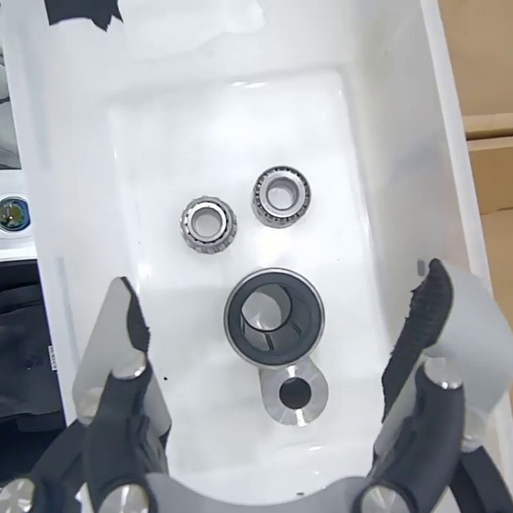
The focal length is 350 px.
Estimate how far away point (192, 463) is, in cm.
24.1
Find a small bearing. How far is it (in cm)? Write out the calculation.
Position in the image: (209, 222)
Edges: (181, 225), (237, 225)
Size in the image = 237 - 181 = 56 px
Physical size ~ 3.7 cm
Distance = focal length * physical size / size in the image = 350 * 3.7 / 56 = 23.1 cm
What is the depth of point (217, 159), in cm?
24.3
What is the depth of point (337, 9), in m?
0.19
